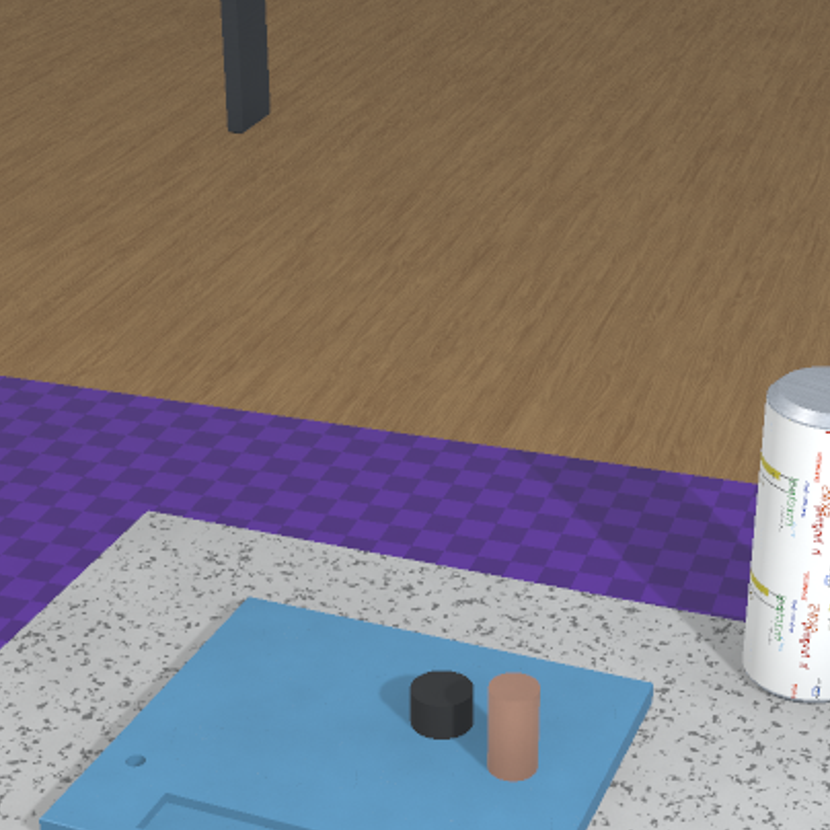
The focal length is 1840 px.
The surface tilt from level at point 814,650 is 90 deg.
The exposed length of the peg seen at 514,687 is 3.7 cm.
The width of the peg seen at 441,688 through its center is 2.5 cm.
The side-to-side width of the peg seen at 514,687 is 2.0 cm.
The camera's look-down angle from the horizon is 26 deg.
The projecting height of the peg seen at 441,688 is 1.6 cm.
